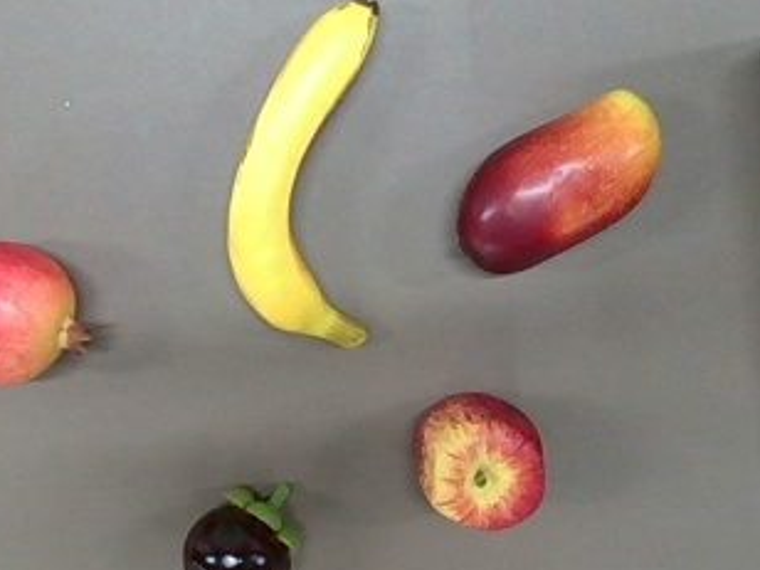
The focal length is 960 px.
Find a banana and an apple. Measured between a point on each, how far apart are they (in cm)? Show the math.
Banana: at (272, 272), depth ≈ 51.9 cm
Apple: at (479, 450), depth ≈ 49.6 cm
Offset in the image plane ≈ 14.2 cm
Depth offset = 51.9 − 49.6 = 2.3 cm
Distance = √(offset in the image plane² + depth offset²) = √(14.2² + 2.3²) = 14.4 cm
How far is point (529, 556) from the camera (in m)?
0.577
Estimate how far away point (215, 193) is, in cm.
54.4
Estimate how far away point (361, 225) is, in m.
0.546
